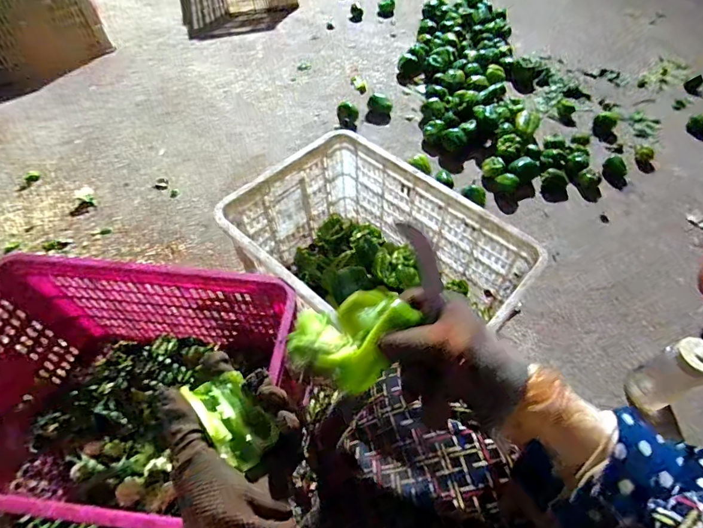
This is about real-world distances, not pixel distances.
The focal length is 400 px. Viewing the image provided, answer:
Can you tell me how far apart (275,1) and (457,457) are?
216.3cm

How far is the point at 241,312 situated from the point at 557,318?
73.6cm

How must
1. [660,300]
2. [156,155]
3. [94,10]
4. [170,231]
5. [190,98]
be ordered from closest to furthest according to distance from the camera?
[660,300]
[170,231]
[156,155]
[190,98]
[94,10]

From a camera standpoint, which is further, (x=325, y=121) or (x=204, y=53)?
(x=204, y=53)

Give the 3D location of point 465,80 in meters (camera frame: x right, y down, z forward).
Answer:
(0.427, -0.683, 1.459)

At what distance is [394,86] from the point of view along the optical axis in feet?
5.10

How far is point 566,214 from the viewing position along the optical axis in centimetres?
120.7

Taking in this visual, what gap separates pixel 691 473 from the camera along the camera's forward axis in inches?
9.92

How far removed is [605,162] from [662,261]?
36.3 centimetres

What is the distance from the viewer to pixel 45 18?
1590mm

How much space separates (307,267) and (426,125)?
26.54 inches

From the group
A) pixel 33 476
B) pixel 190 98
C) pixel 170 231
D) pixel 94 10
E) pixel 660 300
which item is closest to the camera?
pixel 33 476

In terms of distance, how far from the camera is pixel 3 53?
61.71 inches

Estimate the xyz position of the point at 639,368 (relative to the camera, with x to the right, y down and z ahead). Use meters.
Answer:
(0.642, 0.232, 0.849)

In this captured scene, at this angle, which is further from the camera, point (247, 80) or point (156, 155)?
point (247, 80)

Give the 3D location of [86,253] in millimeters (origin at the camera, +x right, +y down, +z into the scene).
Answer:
(-703, -28, 1097)

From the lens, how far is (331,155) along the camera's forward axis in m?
0.91

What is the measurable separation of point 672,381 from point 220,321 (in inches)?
37.72

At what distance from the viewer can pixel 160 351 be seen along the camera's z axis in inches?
33.94

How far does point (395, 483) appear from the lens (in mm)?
381

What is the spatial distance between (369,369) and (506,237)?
52.2 centimetres

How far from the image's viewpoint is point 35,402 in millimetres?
808

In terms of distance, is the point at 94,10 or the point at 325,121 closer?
the point at 325,121
